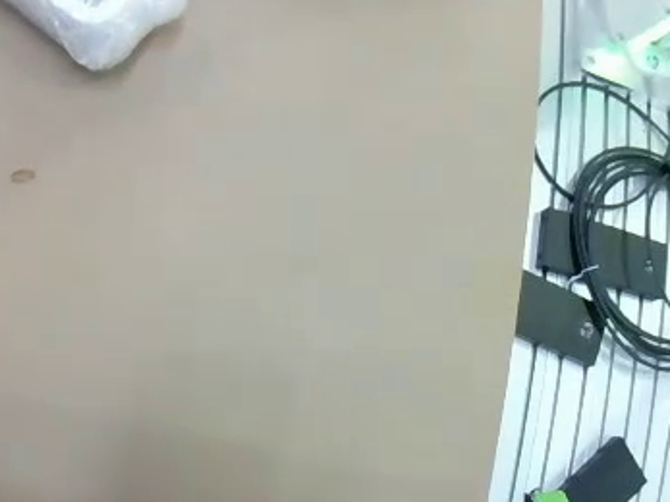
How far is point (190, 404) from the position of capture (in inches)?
17.00

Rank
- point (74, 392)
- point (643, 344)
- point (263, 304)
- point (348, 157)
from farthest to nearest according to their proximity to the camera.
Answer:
point (643, 344) → point (348, 157) → point (263, 304) → point (74, 392)

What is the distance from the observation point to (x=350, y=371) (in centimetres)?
46.0

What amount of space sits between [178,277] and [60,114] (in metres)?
0.142

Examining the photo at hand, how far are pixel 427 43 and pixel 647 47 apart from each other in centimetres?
34.7

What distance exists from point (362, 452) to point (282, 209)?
17.2 centimetres

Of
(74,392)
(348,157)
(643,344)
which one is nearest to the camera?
(74,392)

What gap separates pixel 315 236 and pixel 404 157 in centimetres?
9.0

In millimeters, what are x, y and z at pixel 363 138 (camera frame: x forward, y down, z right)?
(498, -81, 21)

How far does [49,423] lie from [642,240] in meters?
0.591

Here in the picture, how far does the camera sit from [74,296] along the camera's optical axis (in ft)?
1.411

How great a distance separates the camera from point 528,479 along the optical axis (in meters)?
0.626

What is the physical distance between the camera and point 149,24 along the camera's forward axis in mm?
446

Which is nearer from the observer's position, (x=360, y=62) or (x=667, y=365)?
(x=360, y=62)

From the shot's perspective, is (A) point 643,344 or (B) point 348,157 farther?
(A) point 643,344

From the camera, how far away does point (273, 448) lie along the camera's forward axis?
437mm

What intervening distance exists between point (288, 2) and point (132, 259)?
227mm

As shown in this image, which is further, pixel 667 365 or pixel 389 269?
pixel 667 365

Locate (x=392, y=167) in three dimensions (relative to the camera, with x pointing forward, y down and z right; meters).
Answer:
(0.498, -0.060, 0.042)

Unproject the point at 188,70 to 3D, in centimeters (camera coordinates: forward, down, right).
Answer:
(48.0, -13.0, -10.2)

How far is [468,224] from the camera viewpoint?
1.646 feet

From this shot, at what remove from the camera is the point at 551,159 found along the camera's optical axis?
70.1 centimetres

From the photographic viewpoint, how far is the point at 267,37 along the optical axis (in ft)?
1.635
